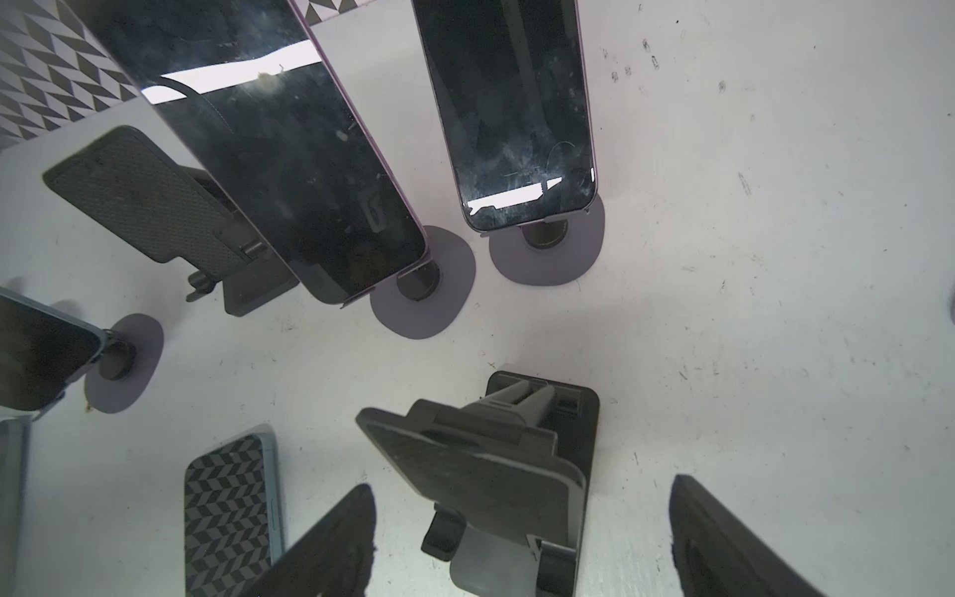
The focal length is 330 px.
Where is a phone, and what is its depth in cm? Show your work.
Position in the image: (224, 63)
Edge pixels: (203, 166), (325, 63)
Span in pixels = sqrt((325 - 203)**2 + (166 - 63)**2) = 160 px
Real span ~ 6.7 cm
Depth = focal length * real span / span in pixels = 330 * 6.7 / 160 = 13.8 cm
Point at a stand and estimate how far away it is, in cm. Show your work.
Position in the image: (419, 299)
Edge pixels: (392, 331), (464, 241)
Span in pixels = sqrt((464 - 392)**2 + (331 - 241)**2) = 115 px
Real span ~ 8.2 cm
Depth = focal length * real span / span in pixels = 330 * 8.2 / 115 = 23.5 cm
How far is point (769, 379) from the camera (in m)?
0.182
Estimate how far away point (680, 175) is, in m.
0.227
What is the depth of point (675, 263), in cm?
21.1
